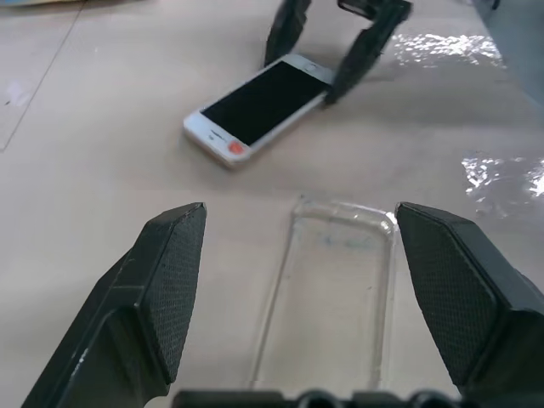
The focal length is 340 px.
<question>Judge whether point <456, 279> lies more than 0.03 meters away from the camera.</question>
<answer>Yes</answer>
<question>If I'm looking through this camera, how far away is point <538, 164>? Roughly is fine.</question>
<answer>Approx. 0.22 meters</answer>
<question>Please report the distance between the lens and point <229, 141>. Roughly is fine.</question>
<answer>Approx. 0.22 meters</answer>
<question>In this picture, how far from the camera is point <248, 71>? Roughly is fine.</question>
<answer>Approx. 0.26 meters</answer>
<question>Distance of point <266, 282> from the lens? Roughly is fine.</question>
<answer>Approx. 0.17 meters</answer>
